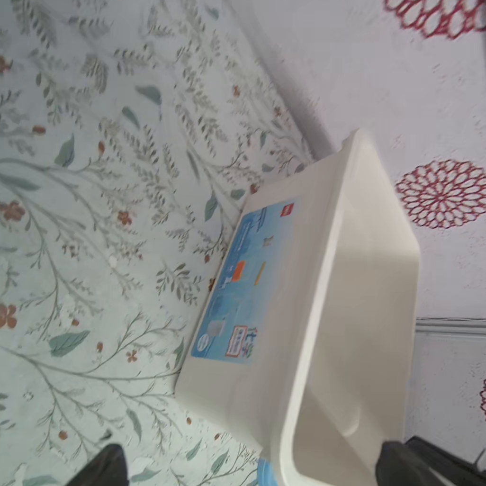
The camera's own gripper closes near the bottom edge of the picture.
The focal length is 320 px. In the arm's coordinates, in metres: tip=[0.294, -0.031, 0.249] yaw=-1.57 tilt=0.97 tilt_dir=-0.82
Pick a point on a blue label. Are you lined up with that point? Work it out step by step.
Blue label: pixel (229, 335)
Going straight down, the gripper lands at: (34, 376)
Error right in the image: about 0.143 m
Error up in the image: about 0.027 m
Image right, in the arm's axes = (cos(yaw), sin(yaw)) = (cos(-1.57), sin(-1.57)) = (0.001, -1.000)
Image up, in the arm's axes = (-sin(yaw), cos(yaw)) = (1.000, 0.001)
Move = error right * image right + error up * image up = 0.143 * (0.001, -1.000) + 0.027 * (1.000, 0.001) = (0.027, -0.143) m
New position = tip + move = (0.294, -0.031) + (0.027, -0.143) = (0.321, -0.174) m
Length of the move = sqrt(0.027^2 + (-0.143)^2) = 0.146 m
Lined up (within 0.02 m)? 0.146 >= 0.02, so no
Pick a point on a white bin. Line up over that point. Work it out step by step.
White bin: pixel (295, 373)
Going straight down, the gripper lands at: (34, 376)
Error right in the image: about 0.115 m
Error up in the image: about 0.005 m
Image right, in the arm's axes = (cos(yaw), sin(yaw)) = (cos(-1.57), sin(-1.57)) = (0.001, -1.000)
Image up, in the arm's axes = (-sin(yaw), cos(yaw)) = (1.000, 0.001)
Move = error right * image right + error up * image up = 0.115 * (0.001, -1.000) + 0.005 * (1.000, 0.001) = (0.005, -0.115) m
New position = tip + move = (0.294, -0.031) + (0.005, -0.115) = (0.299, -0.146) m
Length of the move = sqrt(0.005^2 + (-0.115)^2) = 0.115 m
Lined up to begin with (within 0.02 m)? 0.115 >= 0.02, so no
